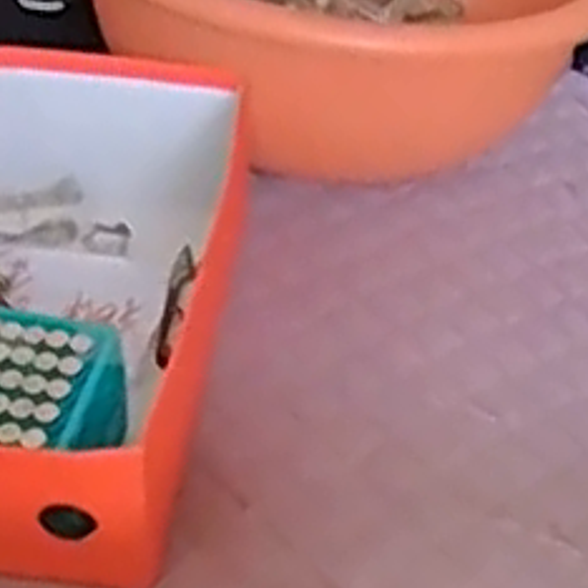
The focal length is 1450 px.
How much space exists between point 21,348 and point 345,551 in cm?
17.9

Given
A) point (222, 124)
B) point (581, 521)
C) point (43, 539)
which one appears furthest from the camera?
point (222, 124)

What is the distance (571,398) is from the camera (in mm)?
789

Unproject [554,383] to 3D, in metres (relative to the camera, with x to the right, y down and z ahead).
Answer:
(0.143, 0.049, 0.795)

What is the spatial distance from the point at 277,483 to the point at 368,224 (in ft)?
0.74

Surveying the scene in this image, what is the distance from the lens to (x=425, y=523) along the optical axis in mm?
701

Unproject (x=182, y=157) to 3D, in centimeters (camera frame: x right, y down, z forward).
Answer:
(-6.6, -8.0, 85.3)

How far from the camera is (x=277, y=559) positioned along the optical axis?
2.228 ft

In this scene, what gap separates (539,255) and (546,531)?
224 mm

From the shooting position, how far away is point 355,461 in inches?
28.62

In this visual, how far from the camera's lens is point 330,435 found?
0.74 metres

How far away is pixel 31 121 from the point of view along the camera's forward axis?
85.6 centimetres

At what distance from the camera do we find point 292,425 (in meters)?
0.74

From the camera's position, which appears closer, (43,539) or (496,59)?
(43,539)

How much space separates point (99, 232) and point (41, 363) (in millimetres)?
193

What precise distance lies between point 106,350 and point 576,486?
248mm

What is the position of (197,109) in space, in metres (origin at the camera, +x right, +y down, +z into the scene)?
(-0.056, -0.107, 0.839)

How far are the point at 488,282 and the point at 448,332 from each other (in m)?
0.06

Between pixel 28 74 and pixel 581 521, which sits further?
pixel 28 74

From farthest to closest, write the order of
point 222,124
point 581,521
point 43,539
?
point 222,124 → point 581,521 → point 43,539

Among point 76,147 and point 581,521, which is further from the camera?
point 76,147

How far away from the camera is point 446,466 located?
0.73 meters

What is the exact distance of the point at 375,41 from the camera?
0.80 meters
